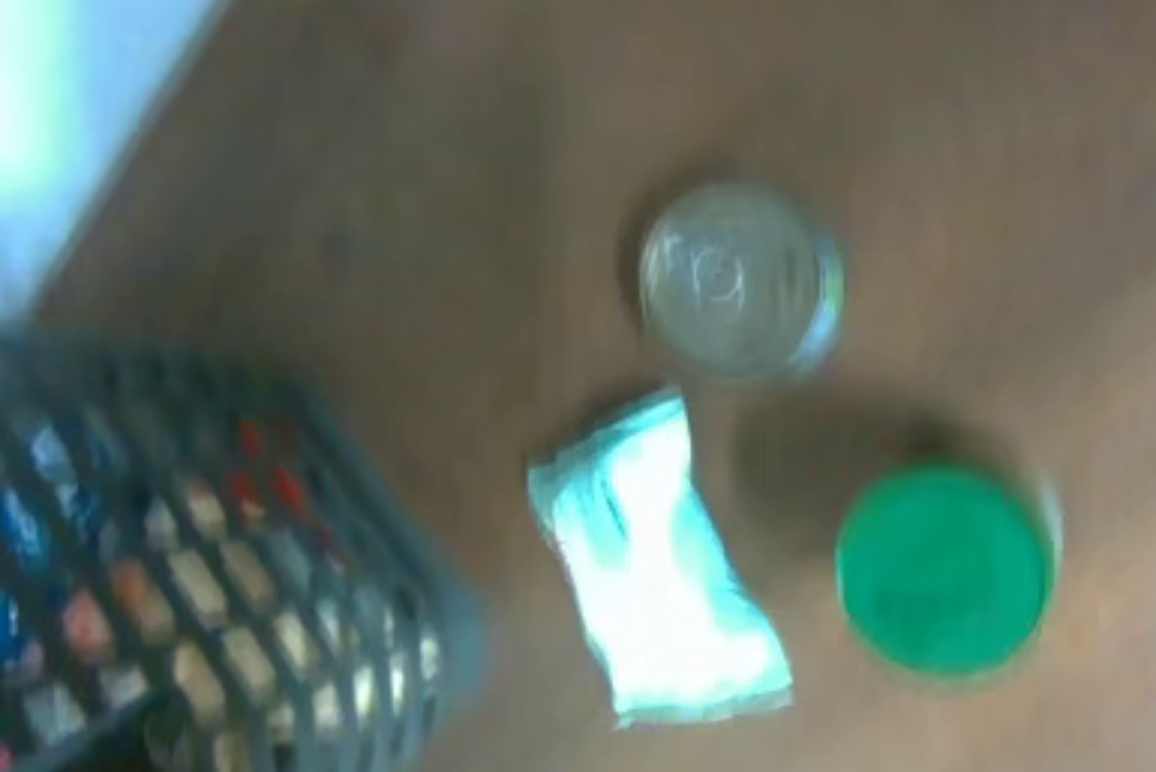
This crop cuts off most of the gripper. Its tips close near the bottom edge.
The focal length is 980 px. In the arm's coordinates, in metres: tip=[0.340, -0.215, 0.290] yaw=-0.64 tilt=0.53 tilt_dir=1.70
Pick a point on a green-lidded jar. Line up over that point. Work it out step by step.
Green-lidded jar: pixel (950, 545)
Going straight down, the gripper lands at: (1008, 434)
Error right in the picture: about -0.009 m
Error up in the picture: about -0.027 m
Picture right, in the arm's axes = (cos(yaw), sin(yaw)) = (cos(-0.64), sin(-0.64)) = (0.802, -0.597)
Picture up, in the arm's axes = (-sin(yaw), cos(yaw)) = (0.597, 0.802)
Move = error right * picture right + error up * picture up = -0.009 * (0.802, -0.597) + (-0.027) * (0.597, 0.802) = (-0.023, -0.016) m
New position = tip + move = (0.340, -0.215) + (-0.023, -0.016) = (0.317, -0.231) m
Distance to move = sqrt((-0.023)^2 + (-0.016)^2) = 0.028 m
Lined up before the move (within 0.02 m)? 0.028 >= 0.02, so no
